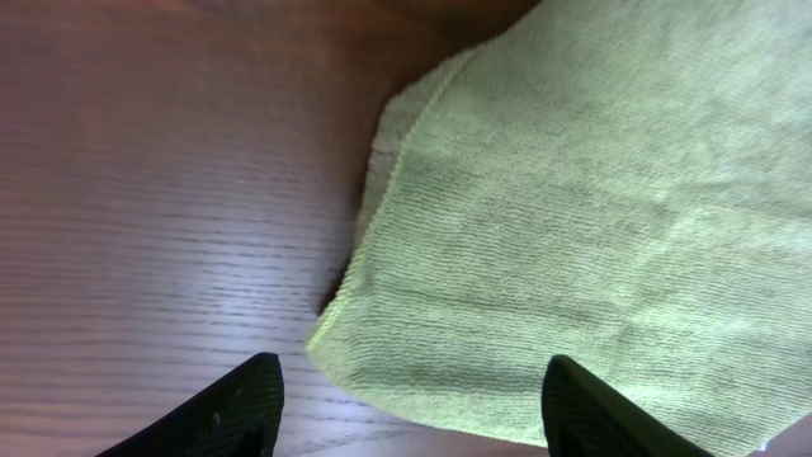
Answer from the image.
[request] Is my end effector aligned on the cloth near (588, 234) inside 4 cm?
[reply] no
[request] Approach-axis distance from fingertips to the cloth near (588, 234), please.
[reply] 95 mm
